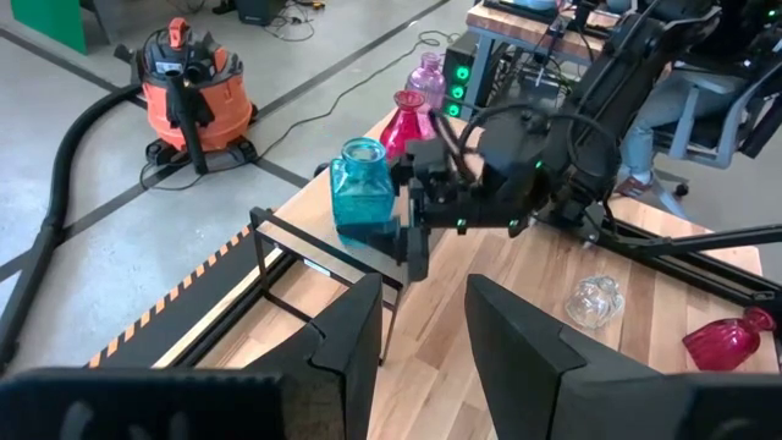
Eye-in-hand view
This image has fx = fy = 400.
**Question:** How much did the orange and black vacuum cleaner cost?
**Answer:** Can't tell from the photo.

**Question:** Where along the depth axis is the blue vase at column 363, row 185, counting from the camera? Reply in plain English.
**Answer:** The blue vase at column 363, row 185 appears at a camera distance of 16.6 inches.

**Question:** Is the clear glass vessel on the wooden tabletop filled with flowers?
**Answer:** No, there are no flowers.

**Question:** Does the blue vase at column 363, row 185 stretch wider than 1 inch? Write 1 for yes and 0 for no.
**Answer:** 1

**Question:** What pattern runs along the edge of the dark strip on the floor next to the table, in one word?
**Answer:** Stripes

